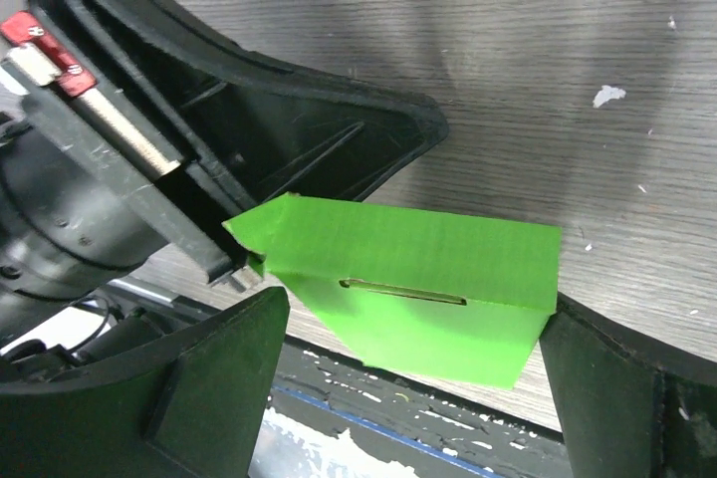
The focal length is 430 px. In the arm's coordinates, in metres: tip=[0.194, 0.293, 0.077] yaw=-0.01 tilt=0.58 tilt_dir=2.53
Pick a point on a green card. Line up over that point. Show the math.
Green card: pixel (426, 284)
Where the gripper would land: (408, 296)
Error right in the image ~ 0.018 m
Error up in the image ~ 0.027 m
Image right, in the arm's axes = (cos(yaw), sin(yaw)) = (cos(-0.01), sin(-0.01)) = (1.000, -0.010)
Image up, in the arm's axes = (-sin(yaw), cos(yaw)) = (0.010, 1.000)
Move = error right * image right + error up * image up = 0.018 * (1.000, -0.010) + 0.027 * (0.010, 1.000) = (0.018, 0.027) m
Target = tip + move = (0.194, 0.293) + (0.018, 0.027) = (0.212, 0.320) m
Distance to move = sqrt(0.018**2 + 0.027**2) = 0.032 m
Lined up already (within 0.02 m)? 0.032 >= 0.02, so no
